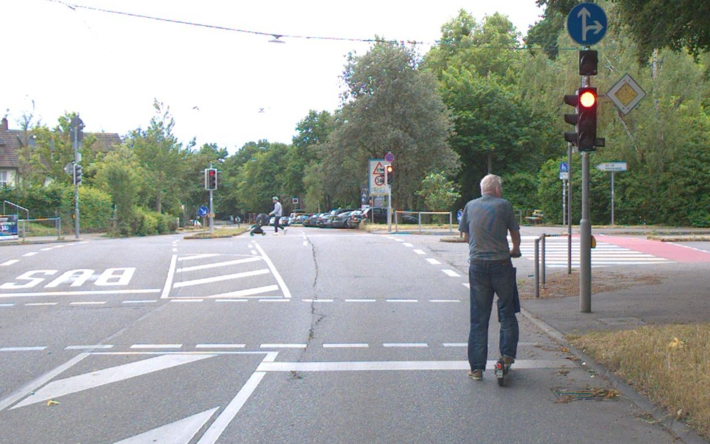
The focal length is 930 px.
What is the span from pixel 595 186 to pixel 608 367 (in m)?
36.8

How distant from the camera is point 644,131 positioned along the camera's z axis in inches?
1701

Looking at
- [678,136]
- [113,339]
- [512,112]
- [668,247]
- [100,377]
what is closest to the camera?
[100,377]

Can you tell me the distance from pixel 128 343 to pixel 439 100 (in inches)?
1700

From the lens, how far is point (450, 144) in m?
54.1

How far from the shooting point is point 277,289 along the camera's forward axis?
1728cm

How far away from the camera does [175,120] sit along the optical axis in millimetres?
65028

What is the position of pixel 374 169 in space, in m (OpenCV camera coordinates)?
(1.15, -2.97, 54.76)

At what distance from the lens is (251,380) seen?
8.56 meters

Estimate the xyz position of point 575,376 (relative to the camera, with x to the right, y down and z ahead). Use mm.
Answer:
(2086, 1398, 8642)

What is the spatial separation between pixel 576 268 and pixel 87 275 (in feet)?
36.3

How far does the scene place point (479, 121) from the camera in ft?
201

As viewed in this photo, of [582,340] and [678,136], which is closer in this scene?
[582,340]

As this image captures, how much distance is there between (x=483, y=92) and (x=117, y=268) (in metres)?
42.7

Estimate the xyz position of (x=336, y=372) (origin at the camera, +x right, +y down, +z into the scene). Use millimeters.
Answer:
(-170, 1357, 8819)

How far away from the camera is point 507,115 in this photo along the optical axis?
61830mm

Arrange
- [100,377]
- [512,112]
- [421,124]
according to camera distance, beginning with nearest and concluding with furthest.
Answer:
[100,377], [421,124], [512,112]

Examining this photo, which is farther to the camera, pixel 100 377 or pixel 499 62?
pixel 499 62

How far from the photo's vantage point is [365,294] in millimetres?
16243

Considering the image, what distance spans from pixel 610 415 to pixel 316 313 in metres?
7.22

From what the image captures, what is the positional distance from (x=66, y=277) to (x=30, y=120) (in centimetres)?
6300

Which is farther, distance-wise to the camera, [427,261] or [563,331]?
[427,261]

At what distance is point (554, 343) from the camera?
421 inches
